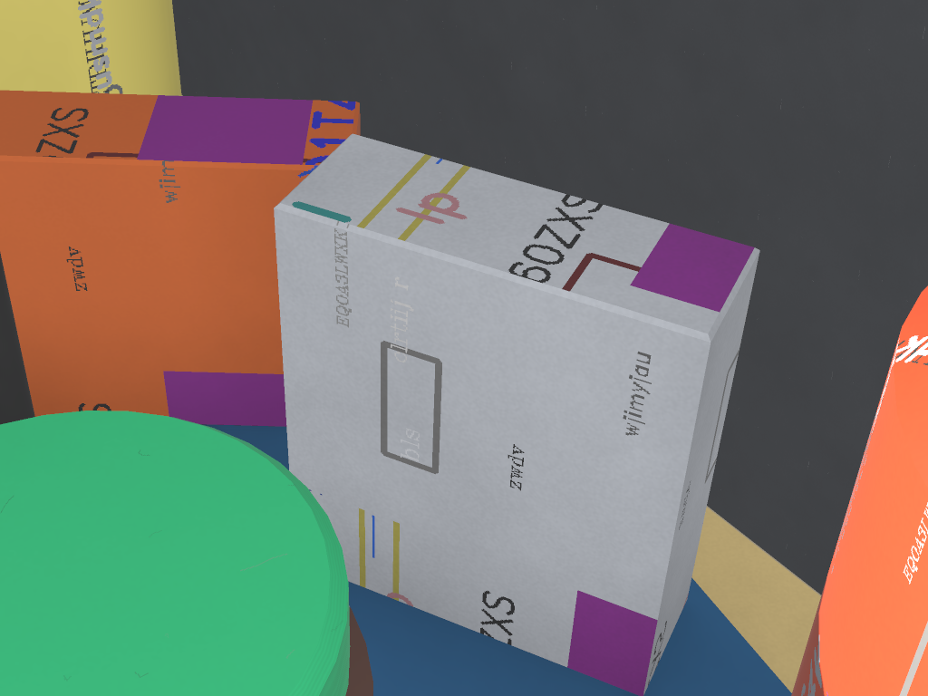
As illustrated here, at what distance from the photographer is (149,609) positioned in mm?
151

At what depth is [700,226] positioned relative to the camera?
72.4 centimetres

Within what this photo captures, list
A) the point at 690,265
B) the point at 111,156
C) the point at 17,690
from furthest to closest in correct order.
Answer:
1. the point at 111,156
2. the point at 690,265
3. the point at 17,690

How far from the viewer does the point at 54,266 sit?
29.2 cm

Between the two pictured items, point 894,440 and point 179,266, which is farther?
point 179,266

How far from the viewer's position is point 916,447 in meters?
0.145

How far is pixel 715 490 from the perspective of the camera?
799 millimetres

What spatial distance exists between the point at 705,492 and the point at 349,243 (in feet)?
0.270

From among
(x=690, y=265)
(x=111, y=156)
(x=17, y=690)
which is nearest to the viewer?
(x=17, y=690)

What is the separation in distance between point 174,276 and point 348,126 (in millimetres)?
48

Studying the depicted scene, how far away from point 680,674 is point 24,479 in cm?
15.0

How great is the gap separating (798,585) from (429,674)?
80 millimetres

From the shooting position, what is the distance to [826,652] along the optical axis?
0.569ft

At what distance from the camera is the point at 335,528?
0.912 ft

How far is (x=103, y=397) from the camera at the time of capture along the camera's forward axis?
0.315 m

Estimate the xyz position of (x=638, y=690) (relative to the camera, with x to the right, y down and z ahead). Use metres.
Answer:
(0.033, 0.064, 0.266)

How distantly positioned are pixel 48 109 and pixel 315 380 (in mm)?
88

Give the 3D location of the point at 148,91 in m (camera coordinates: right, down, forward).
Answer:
(-0.080, -0.065, 0.358)

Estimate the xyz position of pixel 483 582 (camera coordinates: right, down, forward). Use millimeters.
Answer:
(4, 44, 268)

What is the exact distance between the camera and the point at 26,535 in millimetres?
159

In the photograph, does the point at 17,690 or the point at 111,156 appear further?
the point at 111,156

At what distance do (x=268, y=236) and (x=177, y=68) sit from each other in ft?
0.354

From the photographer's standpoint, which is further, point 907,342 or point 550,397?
point 550,397
